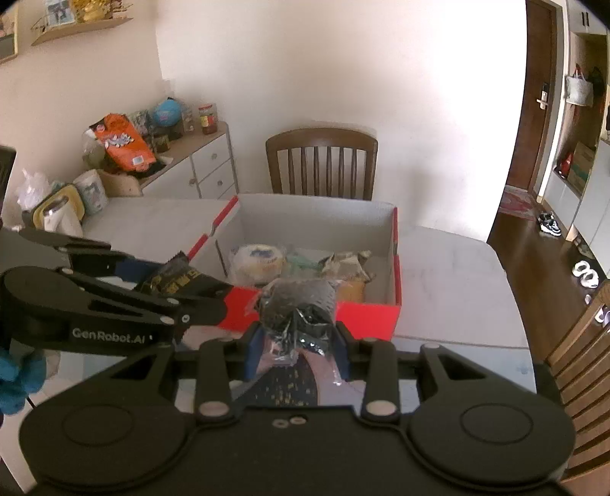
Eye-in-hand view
How far is pixel 223,205 from pixel 211,399, in mm? A rough figure will do. Return JSON. Answer: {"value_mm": 665}
I want to know how far pixel 467,318 is from the camera. (Unit: mm) A rough figure will do. Return JSON. Answer: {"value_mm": 385}
Along the viewing direction, how far away is pixel 211,399, in mm? A rough figure will do. Return JSON. Answer: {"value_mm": 61}
Determine whether pixel 423,300 is positioned farther from the camera than pixel 472,75. Return JSON. Answer: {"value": false}
closer to camera: pixel 223,205 or pixel 468,240? Return JSON. Answer: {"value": "pixel 468,240"}
How far back from the lens is pixel 381,235, in mm? A rough figure will do. Return JSON. Answer: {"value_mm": 469}
How far from pixel 472,75 is pixel 381,235, in mm? A rough figure will do. Return JSON. Answer: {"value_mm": 891}
Tell me how far it is between pixel 468,240 and pixel 423,300. (Unit: mm) A rough figure will do. Return JSON. Answer: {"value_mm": 219}
